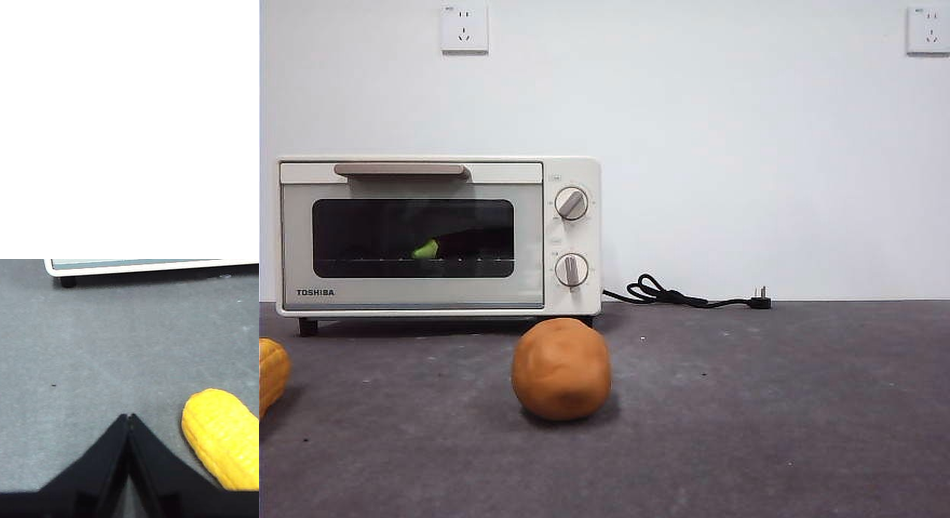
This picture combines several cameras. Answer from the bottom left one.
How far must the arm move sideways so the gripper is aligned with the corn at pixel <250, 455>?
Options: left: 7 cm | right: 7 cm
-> right: 7 cm
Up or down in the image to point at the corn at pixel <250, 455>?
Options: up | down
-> down
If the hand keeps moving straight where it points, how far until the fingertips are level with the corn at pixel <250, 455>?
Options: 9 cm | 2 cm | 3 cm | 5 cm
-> 5 cm
